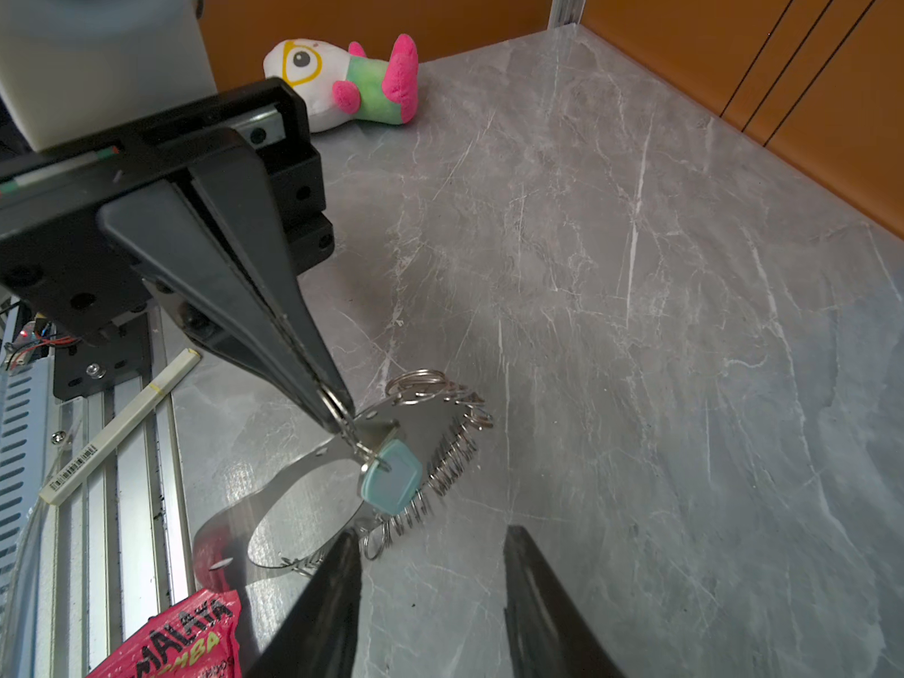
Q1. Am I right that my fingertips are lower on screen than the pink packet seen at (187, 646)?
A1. no

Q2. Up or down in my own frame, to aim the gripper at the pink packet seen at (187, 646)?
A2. down

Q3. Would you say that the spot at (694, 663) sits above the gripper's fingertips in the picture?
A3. no

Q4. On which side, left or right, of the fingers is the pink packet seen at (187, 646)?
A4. left

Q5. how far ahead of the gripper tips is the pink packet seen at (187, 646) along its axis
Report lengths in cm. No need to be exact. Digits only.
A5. 6

